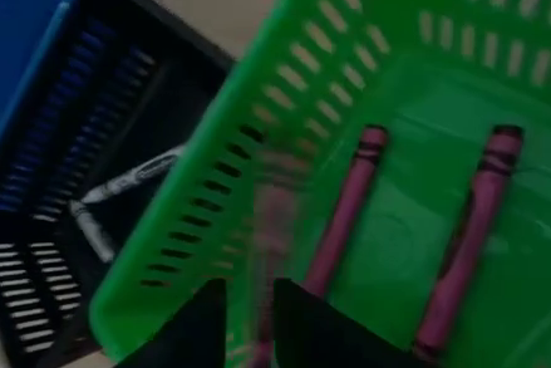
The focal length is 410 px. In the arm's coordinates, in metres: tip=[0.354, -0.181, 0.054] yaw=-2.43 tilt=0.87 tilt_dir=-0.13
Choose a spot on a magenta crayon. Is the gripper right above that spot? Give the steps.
Magenta crayon: pixel (502, 151)
Where the gripper would land: (330, 308)
Gap right in the image ≈ 0.060 m
Gap up in the image ≈ 0.042 m
Image right, in the arm's axes = (cos(yaw), sin(yaw)) = (cos(-2.43), sin(-2.43)) = (-0.757, -0.653)
Image up, in the arm's axes = (-sin(yaw), cos(yaw)) = (0.653, -0.757)
Move = gap right × image right + gap up × image up = 0.060 × (-0.757, -0.653) + 0.042 × (0.653, -0.757) = (-0.018, -0.071) m
New position = tip + move = (0.354, -0.181) + (-0.018, -0.071) = (0.336, -0.252) m
Length of the move = √((-0.018)² + (-0.071)²) = 0.073 m
Lined up (within 0.02 m)? 0.073 ≥ 0.02, so no
